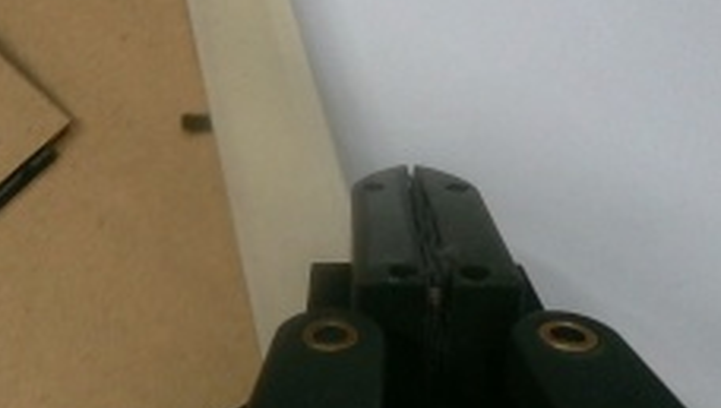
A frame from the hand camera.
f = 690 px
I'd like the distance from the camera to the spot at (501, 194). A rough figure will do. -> The spot at (501, 194) sits 16 cm from the camera.
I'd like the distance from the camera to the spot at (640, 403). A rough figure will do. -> The spot at (640, 403) sits 6 cm from the camera.
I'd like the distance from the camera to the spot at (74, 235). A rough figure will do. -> The spot at (74, 235) sits 12 cm from the camera.
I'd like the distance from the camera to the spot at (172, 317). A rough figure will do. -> The spot at (172, 317) sits 11 cm from the camera.
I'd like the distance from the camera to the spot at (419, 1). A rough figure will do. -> The spot at (419, 1) sits 18 cm from the camera.
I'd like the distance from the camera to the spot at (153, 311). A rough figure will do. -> The spot at (153, 311) sits 11 cm from the camera.
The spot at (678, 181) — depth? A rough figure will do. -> The depth at the spot at (678, 181) is 16 cm.
